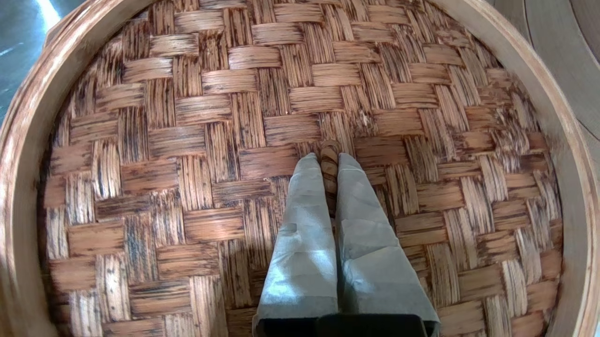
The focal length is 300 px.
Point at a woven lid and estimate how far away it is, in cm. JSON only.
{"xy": [228, 81], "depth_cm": 14.5}
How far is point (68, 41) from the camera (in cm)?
13.8
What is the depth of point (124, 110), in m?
0.138
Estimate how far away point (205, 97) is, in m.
0.142
